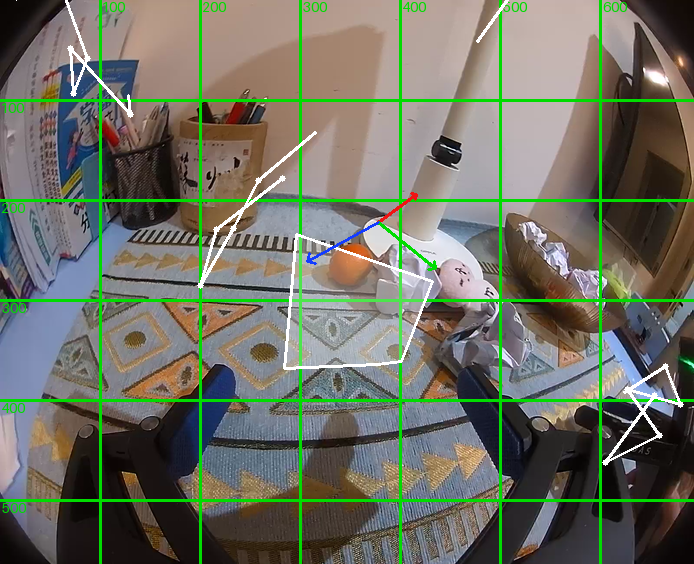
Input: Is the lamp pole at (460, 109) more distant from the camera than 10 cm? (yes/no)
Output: Yes
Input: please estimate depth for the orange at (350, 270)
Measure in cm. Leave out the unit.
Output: 22.2
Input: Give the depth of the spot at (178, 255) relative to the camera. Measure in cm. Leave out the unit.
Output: 22.1
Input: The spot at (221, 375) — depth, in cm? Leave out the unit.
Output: 9.3
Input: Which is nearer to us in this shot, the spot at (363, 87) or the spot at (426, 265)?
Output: spot at (426, 265)
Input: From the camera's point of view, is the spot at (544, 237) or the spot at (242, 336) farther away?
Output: spot at (544, 237)
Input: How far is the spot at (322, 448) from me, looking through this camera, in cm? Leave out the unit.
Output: 13.0
